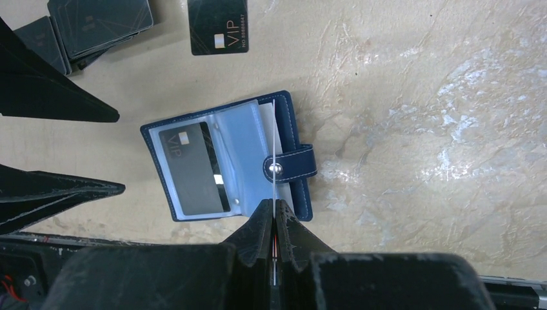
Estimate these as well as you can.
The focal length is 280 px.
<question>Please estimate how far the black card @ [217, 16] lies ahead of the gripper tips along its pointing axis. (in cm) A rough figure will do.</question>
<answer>16 cm more.</answer>
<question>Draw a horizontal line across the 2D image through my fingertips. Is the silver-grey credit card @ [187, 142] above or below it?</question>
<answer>In the 2D image, the silver-grey credit card @ [187, 142] is above the fingertips.</answer>
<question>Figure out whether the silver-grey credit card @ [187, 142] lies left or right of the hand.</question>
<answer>I'm going with left.</answer>
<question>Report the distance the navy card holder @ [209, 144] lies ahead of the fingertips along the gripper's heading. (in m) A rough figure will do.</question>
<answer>It's 0.10 m.</answer>
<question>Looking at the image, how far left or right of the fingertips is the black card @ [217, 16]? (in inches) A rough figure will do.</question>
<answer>Roughly 2 in to the left.</answer>
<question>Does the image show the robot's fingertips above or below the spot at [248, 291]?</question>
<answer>The robot's fingertips appear above the spot at [248, 291] in the image.</answer>
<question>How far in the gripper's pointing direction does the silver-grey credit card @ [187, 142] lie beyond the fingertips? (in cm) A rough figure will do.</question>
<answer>The silver-grey credit card @ [187, 142] is 10 cm ahead.</answer>
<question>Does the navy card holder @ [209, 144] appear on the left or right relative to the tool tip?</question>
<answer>left</answer>
